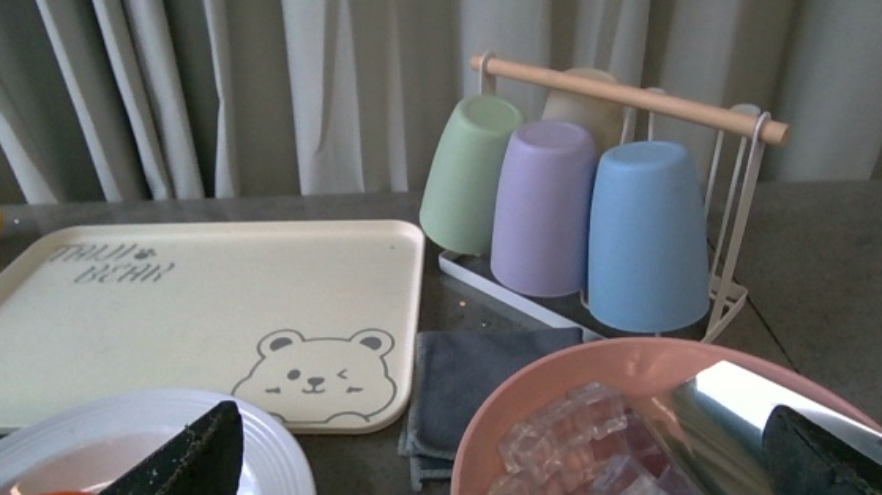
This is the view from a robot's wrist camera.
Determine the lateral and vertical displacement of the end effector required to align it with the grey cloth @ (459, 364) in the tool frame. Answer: left 3 mm / down 197 mm
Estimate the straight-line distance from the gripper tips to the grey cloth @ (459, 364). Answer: 335 mm
